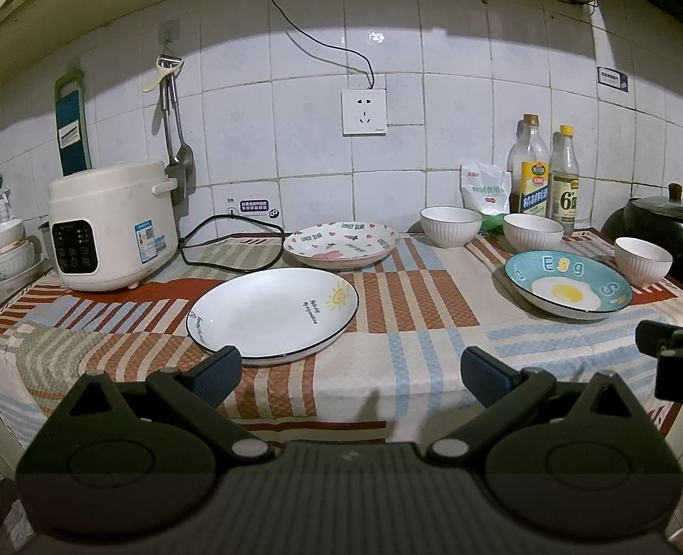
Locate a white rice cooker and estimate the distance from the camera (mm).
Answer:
[111, 225], 438 mm

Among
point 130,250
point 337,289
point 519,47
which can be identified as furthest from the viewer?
point 519,47

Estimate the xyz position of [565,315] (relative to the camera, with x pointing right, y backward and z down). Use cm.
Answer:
(26.5, -34.2, 4.6)

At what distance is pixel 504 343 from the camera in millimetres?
335

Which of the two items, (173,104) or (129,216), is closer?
(129,216)

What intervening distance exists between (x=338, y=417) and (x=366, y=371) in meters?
0.054

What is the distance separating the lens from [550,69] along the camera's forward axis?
0.545m

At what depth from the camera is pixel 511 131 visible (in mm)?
614

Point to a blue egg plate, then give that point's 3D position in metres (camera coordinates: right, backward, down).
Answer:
(567, 284), at (0.332, -0.424, 0.013)

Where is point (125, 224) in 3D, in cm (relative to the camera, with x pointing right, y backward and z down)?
(-34.2, -45.9, -8.2)

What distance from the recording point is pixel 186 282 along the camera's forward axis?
1.710 feet

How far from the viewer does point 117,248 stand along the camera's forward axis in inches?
17.92

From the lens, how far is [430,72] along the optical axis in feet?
1.874

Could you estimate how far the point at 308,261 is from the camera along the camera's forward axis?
522mm

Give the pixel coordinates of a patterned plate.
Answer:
[342,243]

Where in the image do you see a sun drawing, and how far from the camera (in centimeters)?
[338, 296], 42.3 centimeters

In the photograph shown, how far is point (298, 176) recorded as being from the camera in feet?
2.184

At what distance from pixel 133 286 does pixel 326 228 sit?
377 mm

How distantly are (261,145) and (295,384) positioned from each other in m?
0.504

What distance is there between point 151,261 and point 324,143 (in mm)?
394

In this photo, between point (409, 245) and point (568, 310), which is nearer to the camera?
point (568, 310)
